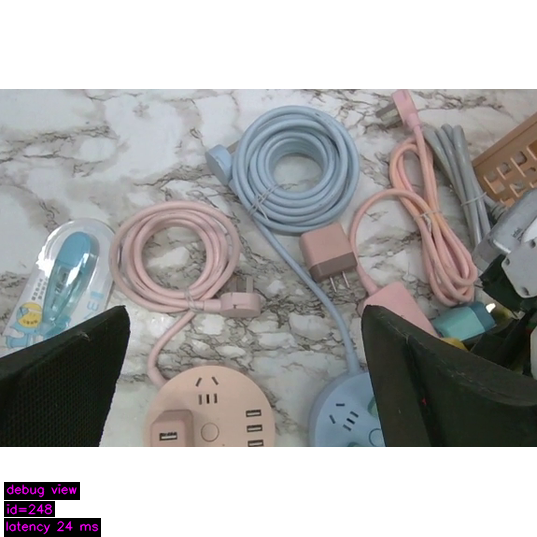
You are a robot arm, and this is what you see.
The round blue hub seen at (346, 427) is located 23.6 cm from the end effector's fingertips.
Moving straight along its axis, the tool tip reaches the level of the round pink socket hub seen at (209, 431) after 2.6 cm.
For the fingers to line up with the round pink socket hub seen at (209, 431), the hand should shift 3.8 cm left.
